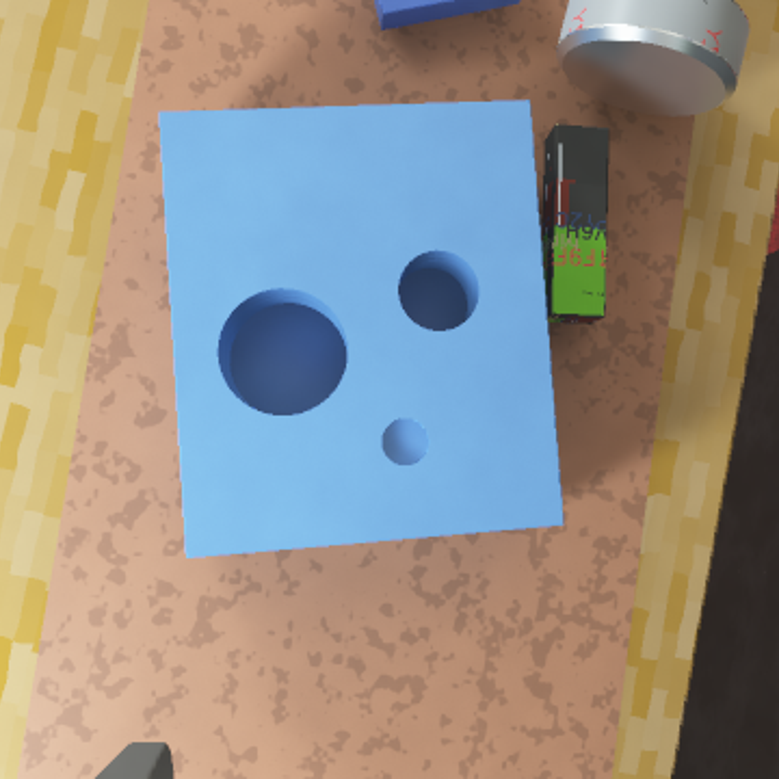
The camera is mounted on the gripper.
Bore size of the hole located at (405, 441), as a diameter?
20 mm
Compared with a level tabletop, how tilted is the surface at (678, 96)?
90°
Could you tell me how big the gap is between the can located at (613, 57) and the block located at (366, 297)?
38 mm
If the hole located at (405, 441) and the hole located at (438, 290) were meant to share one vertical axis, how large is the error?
65 mm
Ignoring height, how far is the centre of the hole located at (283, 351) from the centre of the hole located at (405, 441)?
62 mm
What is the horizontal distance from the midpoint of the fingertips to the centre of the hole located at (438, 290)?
106 mm
